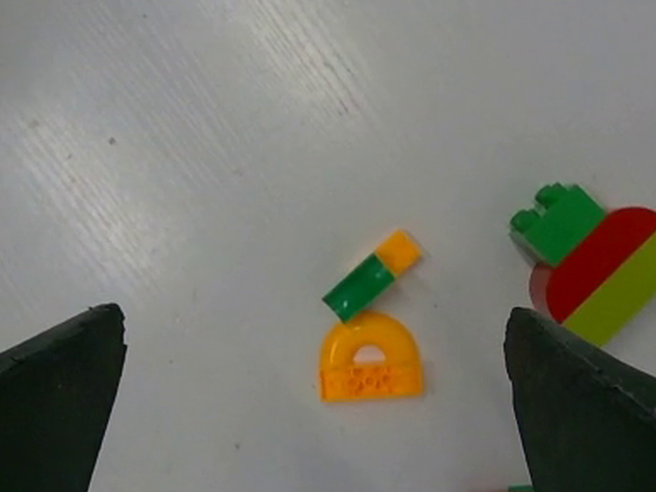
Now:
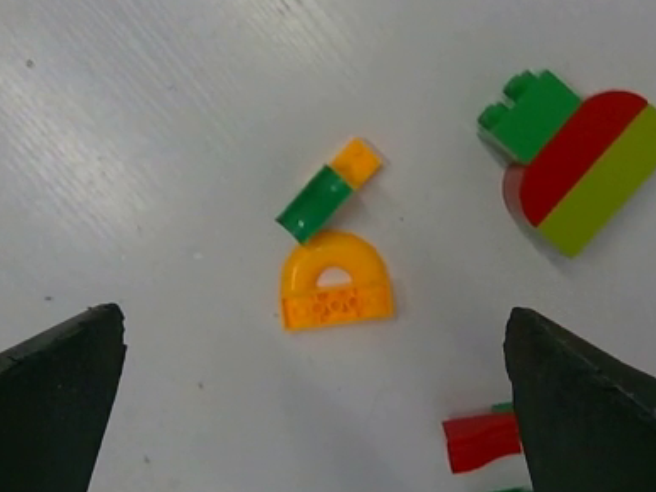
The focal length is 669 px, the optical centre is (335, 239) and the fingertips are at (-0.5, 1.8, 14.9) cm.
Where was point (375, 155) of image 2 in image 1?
[416, 247]
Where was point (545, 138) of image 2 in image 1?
[572, 244]
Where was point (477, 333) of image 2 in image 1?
[499, 416]
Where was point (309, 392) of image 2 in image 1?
[338, 460]
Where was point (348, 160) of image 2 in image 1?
[391, 249]
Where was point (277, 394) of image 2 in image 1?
[307, 460]
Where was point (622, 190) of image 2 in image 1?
[640, 297]
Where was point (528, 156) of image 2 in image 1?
[555, 259]
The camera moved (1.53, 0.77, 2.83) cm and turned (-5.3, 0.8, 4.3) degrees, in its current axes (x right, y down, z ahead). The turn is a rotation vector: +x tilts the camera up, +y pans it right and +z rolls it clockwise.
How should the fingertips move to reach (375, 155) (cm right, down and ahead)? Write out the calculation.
Match in image 1: (416, 247)
Lens distortion: small
Without the rotation = (416, 247) rotated by (5.3, -0.8, -4.3) degrees = (405, 179)
Shift in x = 405 - 375 = 30 px
Pixels from centre = 405 - 335 = 70 px
Depth = (focal length · move right - pixels from centre · move ahead) / shift = (669 · 1.53 - 70 · 2.83) / 30 = (1023.57 - 198.1) / 30 = 825.47 / 30 = 27.5 cm
Right of the camera = (x - centre x) · depth / focal length = (375 - 335) · 27.5 / 669 = 1.6 cm
Down from the camera = (y - centre y) · depth / focal length = (155 - 239) · 27.5 / 669 = -3.5 cm
From the fingertips = (right, down, depth) - fingertips = (1.6, -3.5, 27.5) - (-0.5, 1.8, 14.9) = (2.1, -5.3, 12.6) cm
Between the fingers? no
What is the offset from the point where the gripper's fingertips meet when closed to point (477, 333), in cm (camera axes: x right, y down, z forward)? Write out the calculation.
Match in image 1: (499, 416)
Lens distortion: small
Without the rotation = (499, 416) rotated by (5.3, -0.8, -4.3) degrees = (496, 339)
Shift in x = 496 - 477 = 19 px
Pixels from centre = 496 - 335 = 161 px
Depth = (focal length · move right - pixels from centre · move ahead) / shift = (669 · 1.53 - 161 · 2.83) / 19 = (1023.57 - 455.63) / 19 = 567.94 / 19 = 29.9 cm
Right of the camera = (x - centre x) · depth / focal length = (477 - 335) · 29.9 / 669 = 6.3 cm
Down from the camera = (y - centre y) · depth / focal length = (333 - 239) · 29.9 / 669 = 4.2 cm
From the fingertips = (right, down, depth) - fingertips = (6.3, 4.2, 29.9) - (-0.5, 1.8, 14.9) = (6.8, 2.4, 15.0) cm
Between the fingers? no
